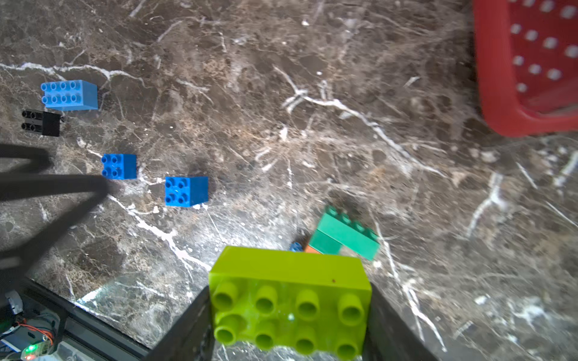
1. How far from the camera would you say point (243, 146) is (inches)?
10 inches
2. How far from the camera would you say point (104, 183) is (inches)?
6 inches
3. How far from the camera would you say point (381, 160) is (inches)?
9 inches
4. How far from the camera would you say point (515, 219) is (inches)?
8 inches
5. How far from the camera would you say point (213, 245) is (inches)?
11 inches
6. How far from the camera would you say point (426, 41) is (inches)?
9 inches
